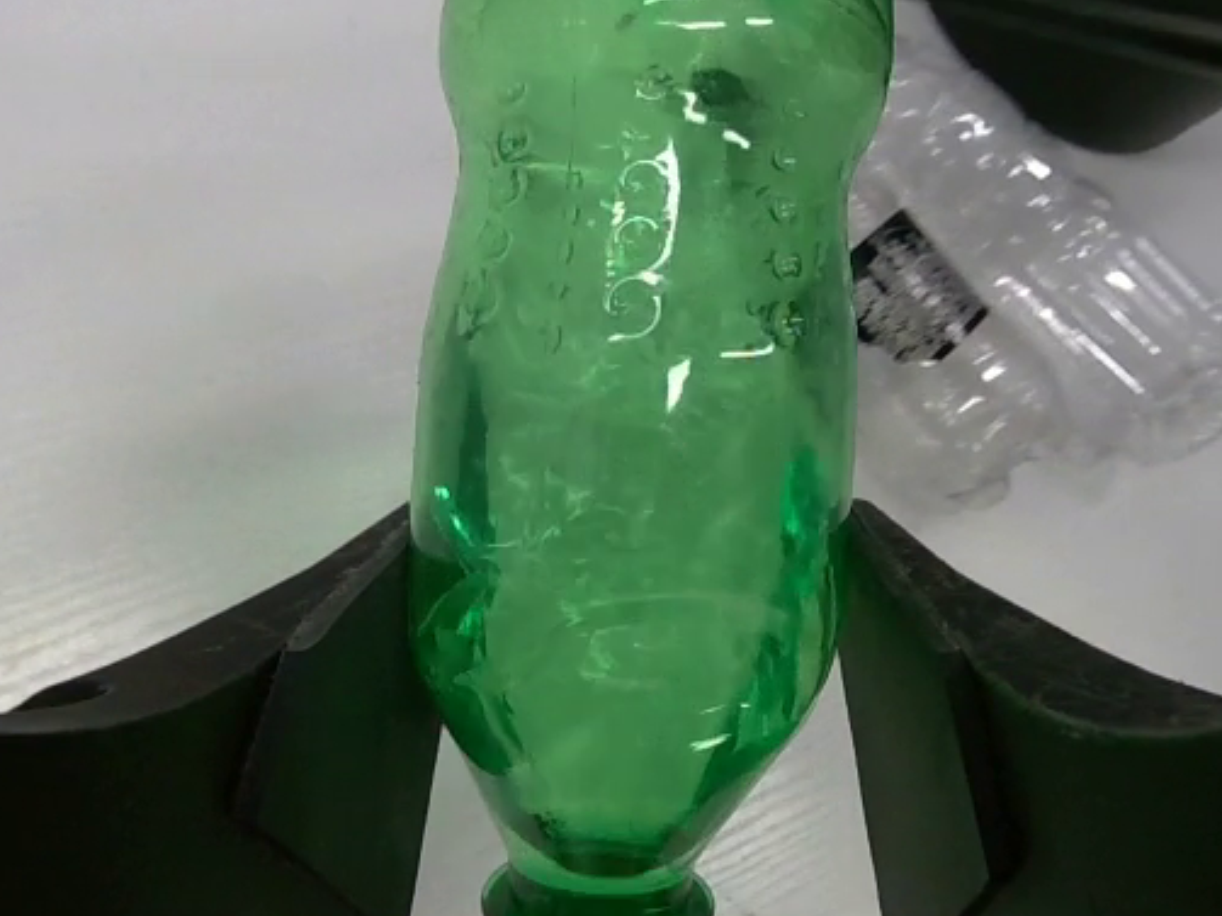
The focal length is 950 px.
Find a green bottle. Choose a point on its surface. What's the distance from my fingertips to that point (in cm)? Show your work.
Where the fingertips would meet: pixel (651, 521), depth ≈ 14.9 cm
Green bottle: pixel (664, 44), depth ≈ 10.4 cm
Forward = object depth - fingertip depth = 10.4 - 14.9 = -4.5 cm
Right of the fingertips ≈ 0.3 cm
Down from the fingertips ≈ -5.7 cm
Total distance = √(forward² + right² + down²) = √((-4.5)² + 0.3² + (-5.7)²) = 7.3 cm
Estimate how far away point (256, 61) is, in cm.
27.2
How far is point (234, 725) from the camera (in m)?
0.069
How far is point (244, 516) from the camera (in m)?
0.234
